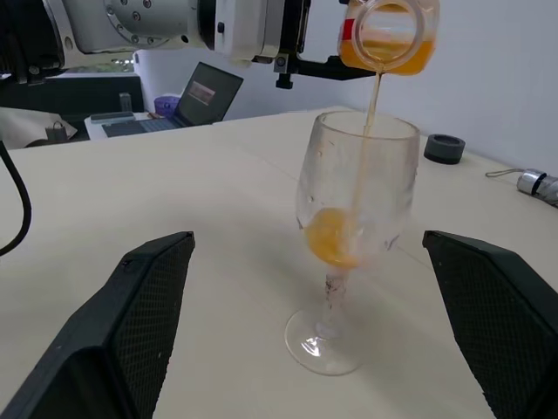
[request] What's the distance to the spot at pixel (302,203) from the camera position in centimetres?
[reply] 21.7
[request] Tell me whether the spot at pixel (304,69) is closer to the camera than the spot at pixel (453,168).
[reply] yes
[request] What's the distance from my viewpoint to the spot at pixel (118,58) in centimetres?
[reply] 26.6
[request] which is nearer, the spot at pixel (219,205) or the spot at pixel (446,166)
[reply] spot at pixel (219,205)
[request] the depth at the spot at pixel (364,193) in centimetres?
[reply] 19.3
